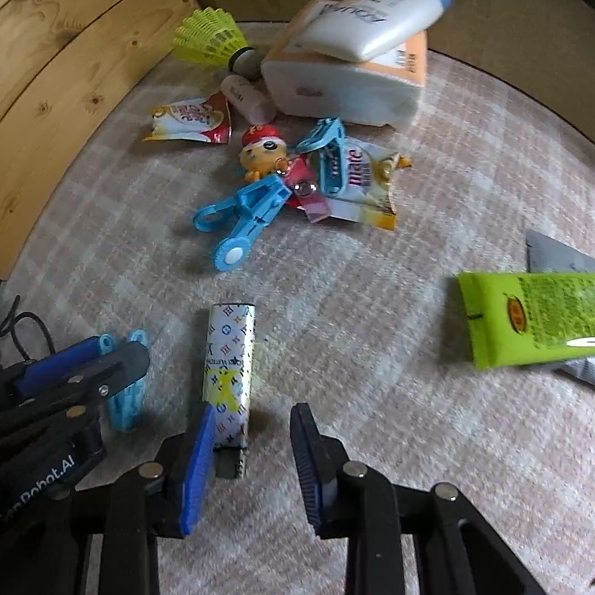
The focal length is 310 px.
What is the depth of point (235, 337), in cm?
14.1
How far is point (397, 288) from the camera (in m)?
0.130
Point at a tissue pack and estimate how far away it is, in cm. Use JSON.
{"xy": [351, 88], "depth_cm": 11.4}
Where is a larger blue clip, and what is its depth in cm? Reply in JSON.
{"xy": [244, 219], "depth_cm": 13.7}
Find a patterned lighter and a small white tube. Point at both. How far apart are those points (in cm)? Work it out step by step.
Patterned lighter: pixel (228, 372), depth ≈ 13.9 cm
Small white tube: pixel (247, 100), depth ≈ 15.3 cm
Difference in the image plane ≈ 16.0 cm
Depth difference = 15.3 - 13.9 = 1.4 cm
Distance = √(difference in the image plane² + depth difference²) = √(16.0² + 1.4²) = 16.1 cm
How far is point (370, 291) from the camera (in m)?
0.134
